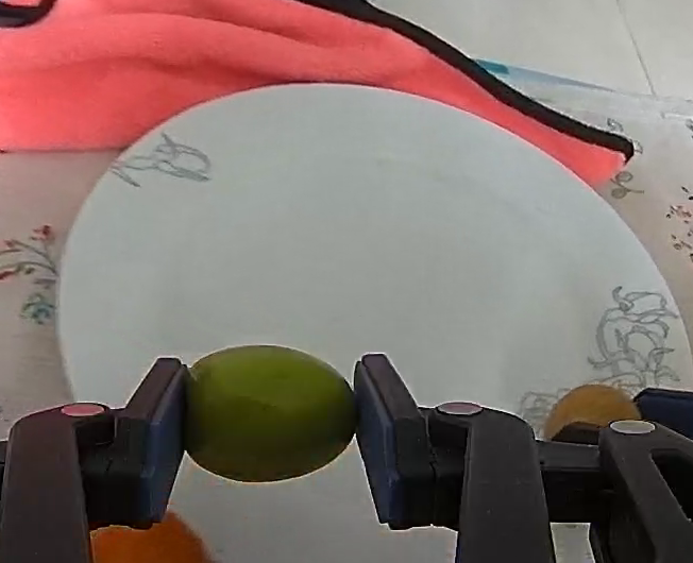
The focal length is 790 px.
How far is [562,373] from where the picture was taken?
0.253m

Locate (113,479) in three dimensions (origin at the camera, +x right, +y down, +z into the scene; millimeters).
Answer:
(-31, 27, 101)

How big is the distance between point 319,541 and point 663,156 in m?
0.265

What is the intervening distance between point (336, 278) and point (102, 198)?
7.9 cm

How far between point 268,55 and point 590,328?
157 mm

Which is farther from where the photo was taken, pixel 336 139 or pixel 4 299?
pixel 336 139

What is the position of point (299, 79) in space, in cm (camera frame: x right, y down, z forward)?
(-1.8, -7.9, 30.2)

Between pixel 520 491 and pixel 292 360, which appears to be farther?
pixel 292 360

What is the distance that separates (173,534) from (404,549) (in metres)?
0.063

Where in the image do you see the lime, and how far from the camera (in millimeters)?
(272, 413), 135 millimeters

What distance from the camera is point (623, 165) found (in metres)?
0.318

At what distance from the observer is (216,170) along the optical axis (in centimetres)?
26.6

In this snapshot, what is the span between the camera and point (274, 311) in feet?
0.798

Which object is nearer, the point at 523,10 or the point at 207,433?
the point at 207,433

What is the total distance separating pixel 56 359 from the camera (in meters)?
0.217

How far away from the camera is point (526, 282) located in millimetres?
276

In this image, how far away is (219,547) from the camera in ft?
0.598

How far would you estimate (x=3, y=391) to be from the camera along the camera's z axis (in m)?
0.206
